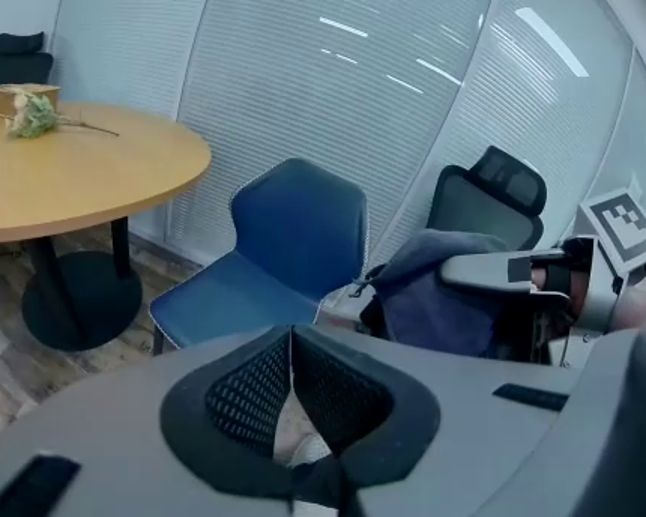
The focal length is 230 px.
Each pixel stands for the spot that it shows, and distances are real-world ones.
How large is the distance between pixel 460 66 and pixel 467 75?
4.6 cm

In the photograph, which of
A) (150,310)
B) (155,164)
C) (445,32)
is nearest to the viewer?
(155,164)

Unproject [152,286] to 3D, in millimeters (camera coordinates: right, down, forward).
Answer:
(-799, 164, 912)

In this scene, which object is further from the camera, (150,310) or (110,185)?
(150,310)

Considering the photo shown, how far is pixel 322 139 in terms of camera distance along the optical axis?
2.661ft

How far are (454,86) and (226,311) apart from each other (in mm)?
1126

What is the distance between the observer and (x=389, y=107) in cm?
74.2

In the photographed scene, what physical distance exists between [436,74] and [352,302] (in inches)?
44.75

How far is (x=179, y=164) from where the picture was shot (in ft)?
1.455

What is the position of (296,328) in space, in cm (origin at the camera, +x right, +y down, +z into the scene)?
(-1.2, 3.3, 10.7)

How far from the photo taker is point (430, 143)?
81.9 centimetres

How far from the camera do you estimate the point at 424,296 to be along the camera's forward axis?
20.3 cm

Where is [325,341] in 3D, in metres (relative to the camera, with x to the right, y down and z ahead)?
(0.001, 0.035, 0.096)

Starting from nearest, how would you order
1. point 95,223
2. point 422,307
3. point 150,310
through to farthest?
point 422,307
point 95,223
point 150,310

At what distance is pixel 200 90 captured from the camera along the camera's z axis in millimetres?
671

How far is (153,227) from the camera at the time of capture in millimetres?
1035

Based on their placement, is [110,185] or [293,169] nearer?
[110,185]

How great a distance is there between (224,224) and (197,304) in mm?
577

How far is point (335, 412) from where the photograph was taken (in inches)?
3.59

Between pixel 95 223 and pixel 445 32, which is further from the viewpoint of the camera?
pixel 445 32

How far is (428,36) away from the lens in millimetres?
580

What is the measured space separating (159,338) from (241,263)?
0.343 metres

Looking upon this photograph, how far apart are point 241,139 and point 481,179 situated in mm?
972
